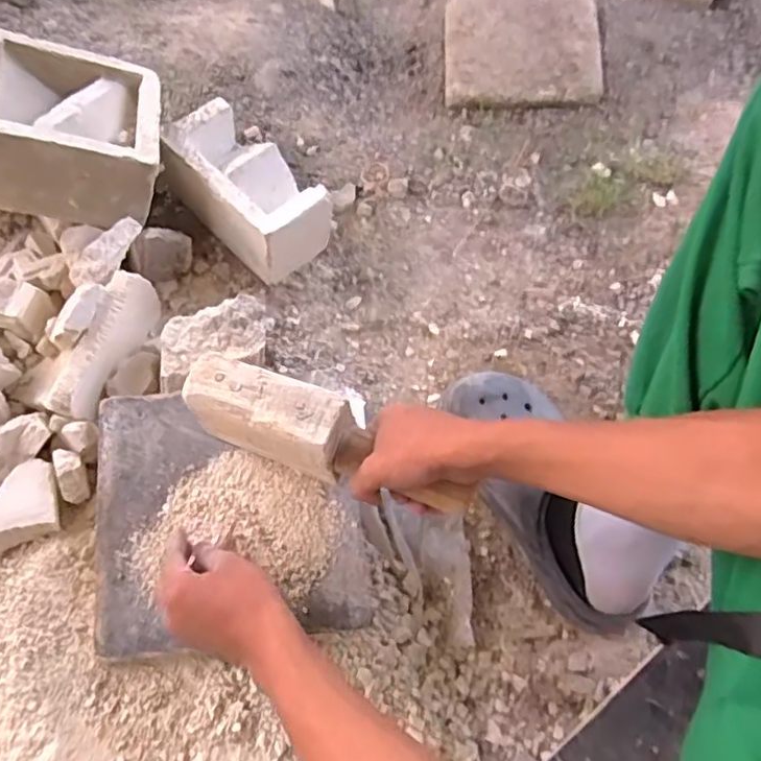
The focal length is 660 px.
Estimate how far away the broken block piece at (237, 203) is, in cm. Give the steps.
Endpoints: (178, 120), (316, 257)
Physical span: about 23.6 cm
Span in pixels = sqrt((316 - 178)^2 + (257 - 120)^2) = 194 px
Depth = focal length * physical span / span in pixels = 660 * 23.6 / 194 = 80.3 cm
